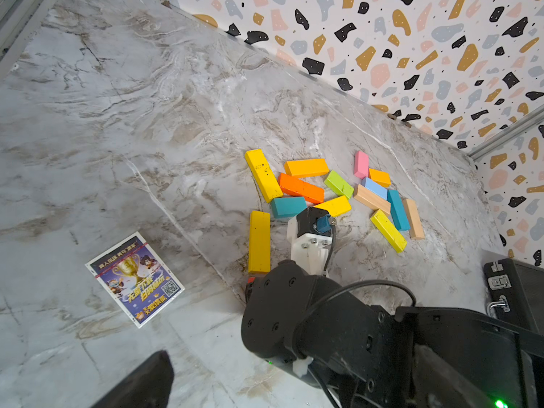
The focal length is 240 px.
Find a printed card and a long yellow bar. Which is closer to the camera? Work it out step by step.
Printed card: at (134, 279), depth ≈ 27.9 cm
Long yellow bar: at (259, 241), depth ≈ 36.6 cm
Compare the depths: 27.9 < 36.6
Closer: printed card
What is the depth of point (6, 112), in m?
0.30
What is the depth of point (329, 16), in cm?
52.0
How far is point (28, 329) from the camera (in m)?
0.24
